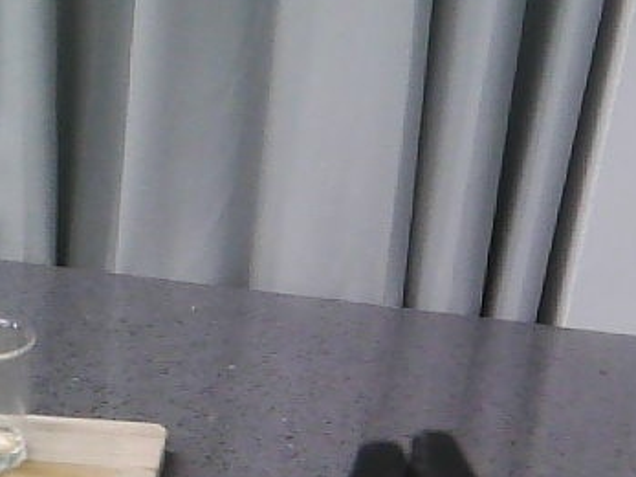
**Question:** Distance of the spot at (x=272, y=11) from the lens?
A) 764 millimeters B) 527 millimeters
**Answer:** A) 764 millimeters

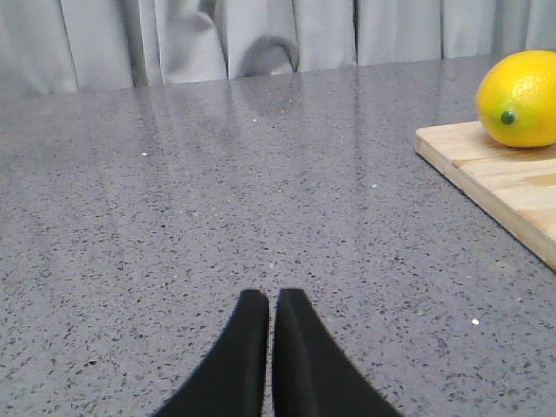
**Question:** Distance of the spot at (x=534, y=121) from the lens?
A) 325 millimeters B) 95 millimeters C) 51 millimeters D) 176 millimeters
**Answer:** A) 325 millimeters

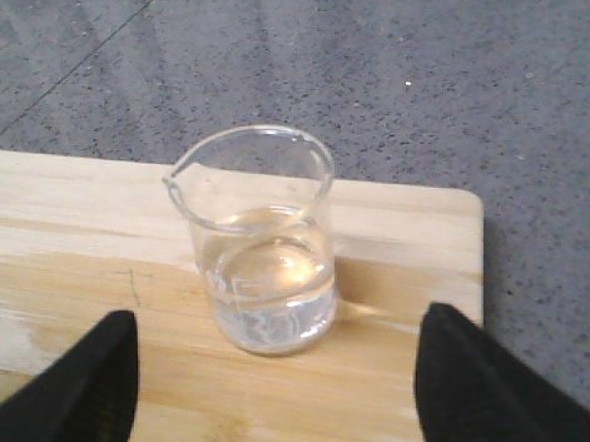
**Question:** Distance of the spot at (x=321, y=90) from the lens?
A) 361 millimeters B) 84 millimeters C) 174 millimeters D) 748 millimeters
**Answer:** A) 361 millimeters

